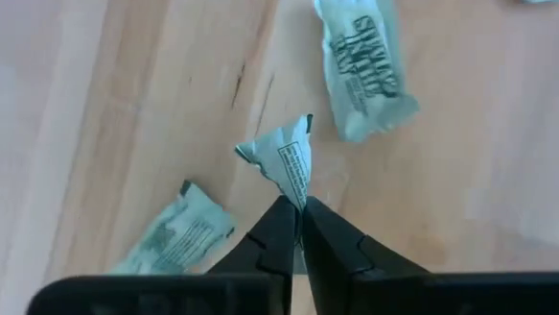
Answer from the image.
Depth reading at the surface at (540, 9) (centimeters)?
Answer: 11.7 centimeters
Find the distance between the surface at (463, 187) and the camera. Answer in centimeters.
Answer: 11.9 centimeters
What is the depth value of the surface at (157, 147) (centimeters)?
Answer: 12.8 centimeters
